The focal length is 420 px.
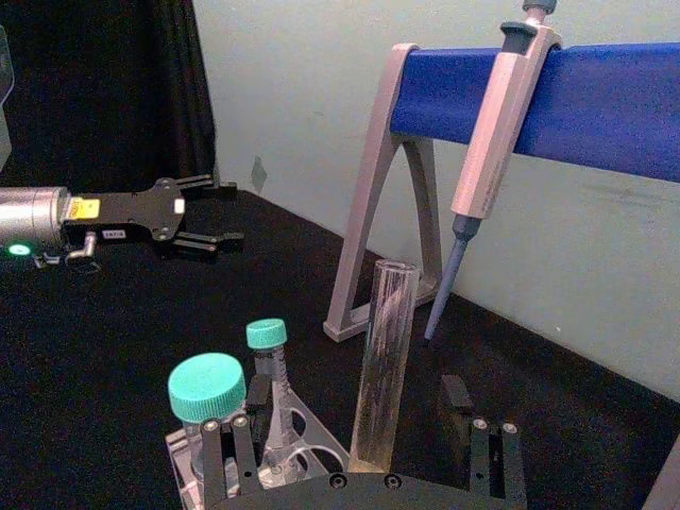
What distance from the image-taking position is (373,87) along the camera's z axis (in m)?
0.537

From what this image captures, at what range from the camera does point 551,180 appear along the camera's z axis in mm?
388

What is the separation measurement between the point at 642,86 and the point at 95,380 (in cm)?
45.0

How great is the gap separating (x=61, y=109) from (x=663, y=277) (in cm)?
99.0

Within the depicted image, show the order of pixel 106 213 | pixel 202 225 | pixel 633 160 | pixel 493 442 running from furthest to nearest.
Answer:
pixel 202 225
pixel 106 213
pixel 633 160
pixel 493 442

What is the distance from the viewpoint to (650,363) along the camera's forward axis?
0.360 metres

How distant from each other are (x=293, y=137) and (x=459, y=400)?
0.633 metres

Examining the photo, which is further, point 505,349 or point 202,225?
point 202,225

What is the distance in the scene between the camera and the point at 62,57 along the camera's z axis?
2.601 feet

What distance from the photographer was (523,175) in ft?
1.345

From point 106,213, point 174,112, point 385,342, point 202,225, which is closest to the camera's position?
point 385,342

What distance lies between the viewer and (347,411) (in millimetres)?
338

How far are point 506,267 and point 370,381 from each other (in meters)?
0.319

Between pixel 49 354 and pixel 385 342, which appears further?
pixel 49 354

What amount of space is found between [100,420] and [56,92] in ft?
2.449

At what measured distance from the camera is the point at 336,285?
0.412 metres

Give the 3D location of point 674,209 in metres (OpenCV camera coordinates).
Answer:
(0.260, -0.035, 0.320)

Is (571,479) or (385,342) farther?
(571,479)

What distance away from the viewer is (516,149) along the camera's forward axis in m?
0.275

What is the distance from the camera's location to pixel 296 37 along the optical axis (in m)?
0.633

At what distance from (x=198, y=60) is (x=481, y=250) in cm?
76.6

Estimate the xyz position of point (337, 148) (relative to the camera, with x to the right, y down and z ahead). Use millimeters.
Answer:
(0, -160, 628)

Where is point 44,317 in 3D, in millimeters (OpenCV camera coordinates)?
(-325, 69, 460)
